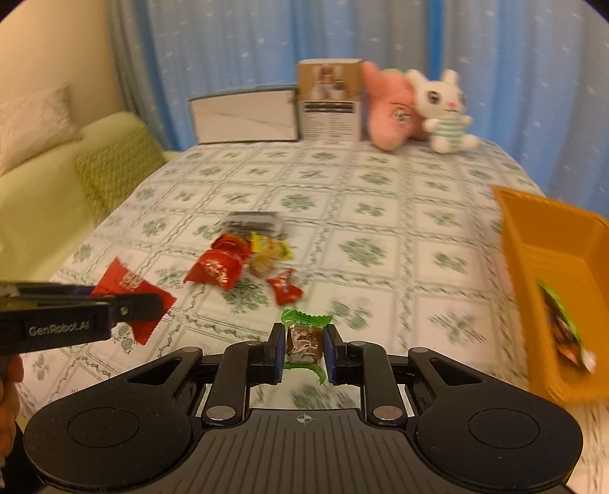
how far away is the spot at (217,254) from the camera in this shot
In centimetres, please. 27.9 cm
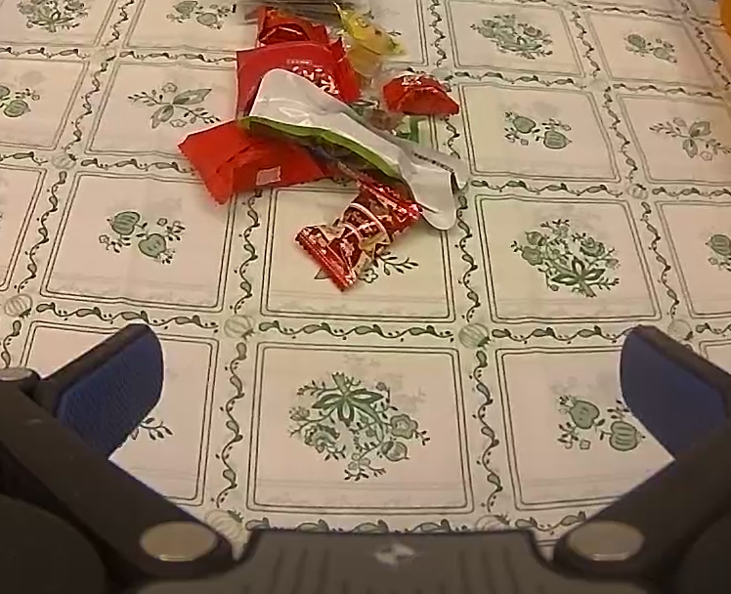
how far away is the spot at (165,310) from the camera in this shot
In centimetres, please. 31.3 cm
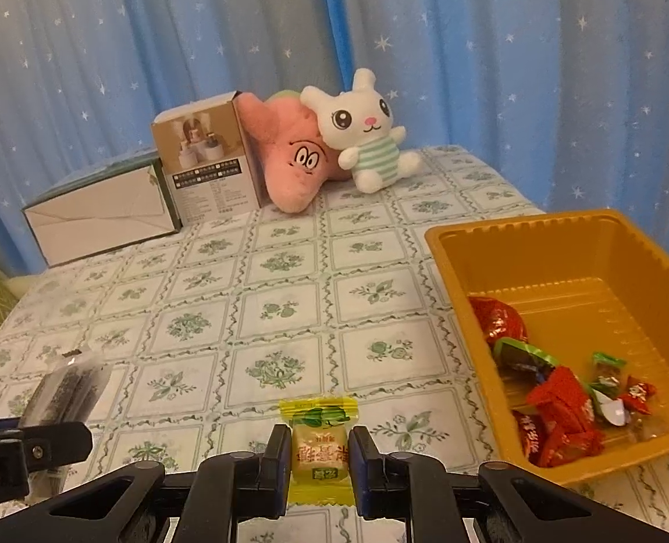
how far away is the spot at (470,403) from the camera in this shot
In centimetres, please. 30.1 cm
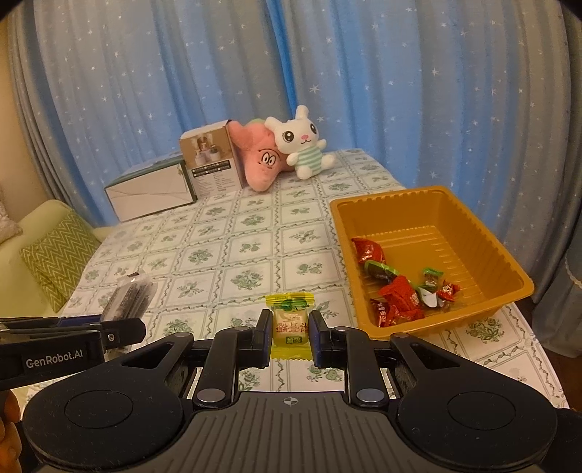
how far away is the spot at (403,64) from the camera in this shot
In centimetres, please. 66.6 cm
